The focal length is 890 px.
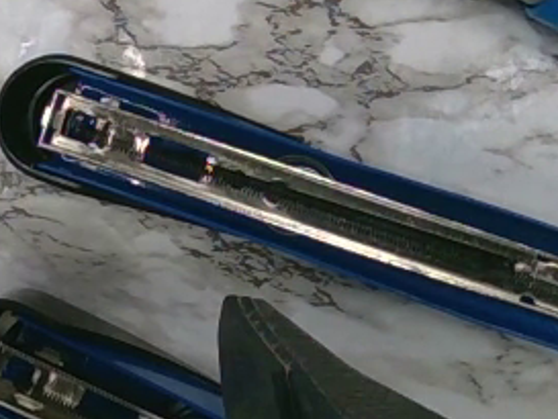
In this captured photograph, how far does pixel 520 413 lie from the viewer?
22.4 cm

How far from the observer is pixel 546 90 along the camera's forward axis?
217mm

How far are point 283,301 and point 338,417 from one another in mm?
122

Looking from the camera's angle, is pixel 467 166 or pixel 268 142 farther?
pixel 467 166

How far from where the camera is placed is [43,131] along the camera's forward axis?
0.595 ft

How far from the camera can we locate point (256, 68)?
0.690 ft

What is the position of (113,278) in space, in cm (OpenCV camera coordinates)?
(-4.0, 1.7, 21.2)

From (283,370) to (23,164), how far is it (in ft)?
0.31

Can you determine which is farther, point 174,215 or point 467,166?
point 467,166

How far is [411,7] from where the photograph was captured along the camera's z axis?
212 mm

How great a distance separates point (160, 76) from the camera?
0.21m

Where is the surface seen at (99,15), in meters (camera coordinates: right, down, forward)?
(-0.043, -0.046, 0.206)

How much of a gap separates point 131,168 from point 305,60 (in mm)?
52

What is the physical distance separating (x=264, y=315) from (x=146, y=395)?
67 millimetres

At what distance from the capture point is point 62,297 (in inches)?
8.35

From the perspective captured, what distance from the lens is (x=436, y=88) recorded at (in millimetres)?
215

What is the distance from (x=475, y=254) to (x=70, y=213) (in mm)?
91

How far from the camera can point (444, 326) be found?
0.22 m

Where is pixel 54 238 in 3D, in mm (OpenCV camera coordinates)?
(-55, 7, 210)

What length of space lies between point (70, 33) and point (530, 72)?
106 millimetres
